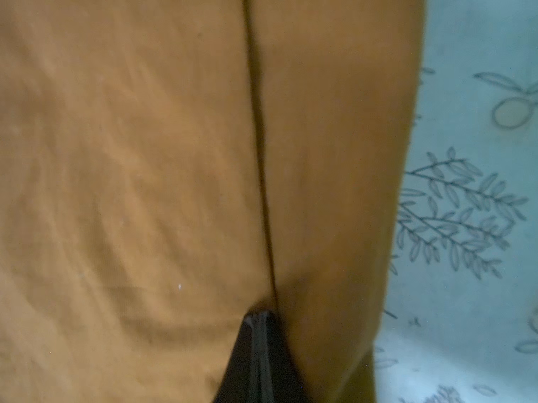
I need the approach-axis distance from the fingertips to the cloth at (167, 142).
2.4 cm
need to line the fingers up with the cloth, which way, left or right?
Left
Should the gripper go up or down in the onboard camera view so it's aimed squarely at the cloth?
Up
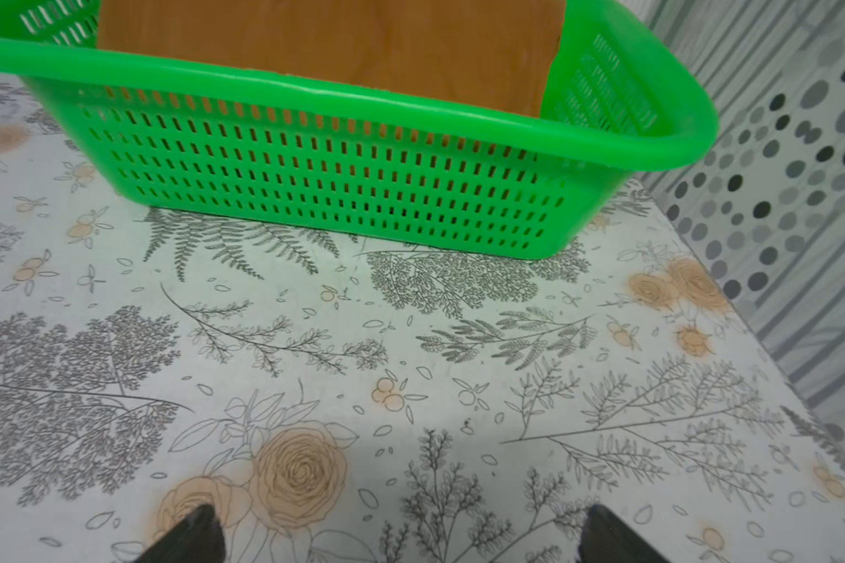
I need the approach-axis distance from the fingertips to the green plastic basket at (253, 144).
13.9 cm
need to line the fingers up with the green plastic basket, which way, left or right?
Left
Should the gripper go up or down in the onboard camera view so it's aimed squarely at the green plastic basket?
Up
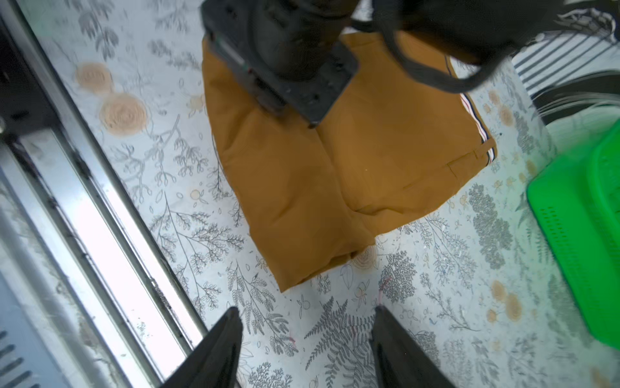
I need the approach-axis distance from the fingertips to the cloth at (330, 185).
13.2 cm
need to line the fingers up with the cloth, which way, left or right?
Right
